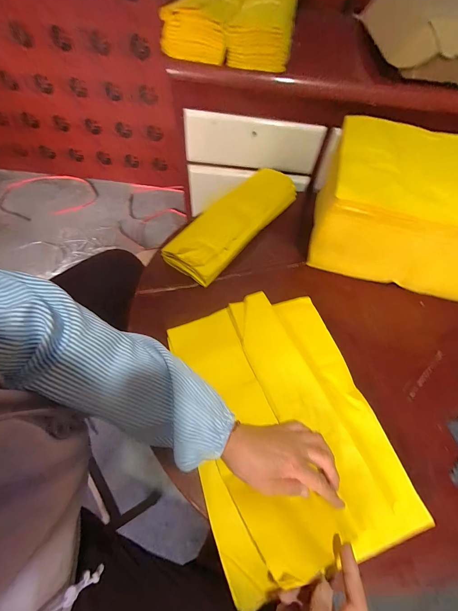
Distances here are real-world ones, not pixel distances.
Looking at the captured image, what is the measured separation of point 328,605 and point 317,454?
0.13 m

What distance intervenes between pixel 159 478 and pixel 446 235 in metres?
0.87

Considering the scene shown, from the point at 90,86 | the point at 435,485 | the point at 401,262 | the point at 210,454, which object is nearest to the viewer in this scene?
the point at 210,454

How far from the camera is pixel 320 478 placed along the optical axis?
1.183 ft

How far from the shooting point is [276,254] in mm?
622

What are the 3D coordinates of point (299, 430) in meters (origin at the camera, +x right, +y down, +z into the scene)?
(0.100, 0.175, 0.397)

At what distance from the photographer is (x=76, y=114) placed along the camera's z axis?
46.58 inches

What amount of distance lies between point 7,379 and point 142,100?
4.076 feet

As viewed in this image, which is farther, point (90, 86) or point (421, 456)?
point (90, 86)

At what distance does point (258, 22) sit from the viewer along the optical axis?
47.7 centimetres

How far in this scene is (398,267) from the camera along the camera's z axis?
0.53 meters

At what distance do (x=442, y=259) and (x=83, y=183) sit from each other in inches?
59.44

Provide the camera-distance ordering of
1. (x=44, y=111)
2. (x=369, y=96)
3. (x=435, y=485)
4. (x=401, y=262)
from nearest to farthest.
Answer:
(x=435, y=485)
(x=401, y=262)
(x=369, y=96)
(x=44, y=111)

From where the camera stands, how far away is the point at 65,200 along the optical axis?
1369mm

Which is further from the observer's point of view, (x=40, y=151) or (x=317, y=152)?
(x=40, y=151)

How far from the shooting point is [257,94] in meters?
0.59

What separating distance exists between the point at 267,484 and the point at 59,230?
1.32m

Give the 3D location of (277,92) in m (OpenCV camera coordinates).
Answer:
(0.106, -0.458, 0.581)

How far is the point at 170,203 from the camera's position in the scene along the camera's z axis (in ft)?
4.82

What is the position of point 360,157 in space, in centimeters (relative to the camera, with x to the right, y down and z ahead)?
(23.0, -25.8, 47.3)

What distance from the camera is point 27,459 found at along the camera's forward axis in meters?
0.23

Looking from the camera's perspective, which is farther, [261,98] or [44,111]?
[44,111]

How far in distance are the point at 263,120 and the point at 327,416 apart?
64.3 cm
